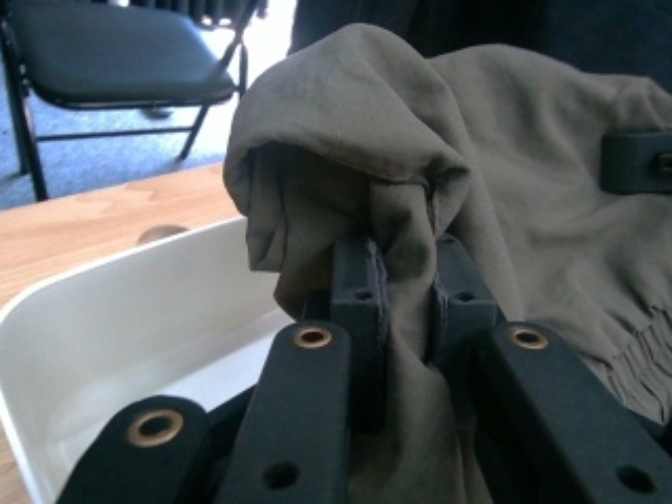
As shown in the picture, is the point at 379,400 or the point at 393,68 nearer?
the point at 379,400

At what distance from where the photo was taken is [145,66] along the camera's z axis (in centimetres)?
88.0

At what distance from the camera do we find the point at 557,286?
0.521 feet

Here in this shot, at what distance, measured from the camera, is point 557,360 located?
6.6 cm

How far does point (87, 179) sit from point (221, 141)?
435mm

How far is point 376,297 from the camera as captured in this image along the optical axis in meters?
0.080

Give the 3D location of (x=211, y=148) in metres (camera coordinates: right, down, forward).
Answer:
(-0.400, -0.334, 1.470)

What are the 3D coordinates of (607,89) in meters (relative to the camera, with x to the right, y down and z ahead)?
(0.109, -0.065, 0.177)

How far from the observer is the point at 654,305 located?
164 mm

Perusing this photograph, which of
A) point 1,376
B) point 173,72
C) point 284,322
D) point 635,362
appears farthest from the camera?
point 173,72

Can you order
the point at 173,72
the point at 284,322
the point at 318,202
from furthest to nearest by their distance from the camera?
the point at 173,72
the point at 284,322
the point at 318,202

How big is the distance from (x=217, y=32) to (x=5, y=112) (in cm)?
88.9

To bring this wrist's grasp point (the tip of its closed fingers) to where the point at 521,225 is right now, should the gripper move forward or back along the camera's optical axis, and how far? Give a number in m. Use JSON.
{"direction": "forward", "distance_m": 0.053}

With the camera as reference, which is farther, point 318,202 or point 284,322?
point 284,322

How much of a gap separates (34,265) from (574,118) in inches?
13.45

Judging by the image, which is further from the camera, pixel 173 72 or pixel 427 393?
pixel 173 72

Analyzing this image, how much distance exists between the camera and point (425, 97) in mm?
110

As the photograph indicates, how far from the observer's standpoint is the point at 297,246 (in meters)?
0.104

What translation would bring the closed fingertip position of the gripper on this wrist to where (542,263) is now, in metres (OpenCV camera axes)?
(0.061, -0.002, 0.051)

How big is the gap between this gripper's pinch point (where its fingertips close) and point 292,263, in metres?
0.025

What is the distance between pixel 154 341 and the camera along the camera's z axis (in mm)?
278

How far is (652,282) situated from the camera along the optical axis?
0.544 feet

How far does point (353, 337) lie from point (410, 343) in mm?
13

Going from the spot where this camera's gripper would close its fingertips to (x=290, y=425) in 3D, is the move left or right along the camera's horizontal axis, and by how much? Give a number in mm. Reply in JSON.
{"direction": "left", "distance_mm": 19}

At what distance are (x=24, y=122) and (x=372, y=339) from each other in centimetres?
95.6

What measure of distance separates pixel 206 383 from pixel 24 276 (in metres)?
0.148

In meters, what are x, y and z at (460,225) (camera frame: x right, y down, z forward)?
(0.031, -0.007, 0.113)
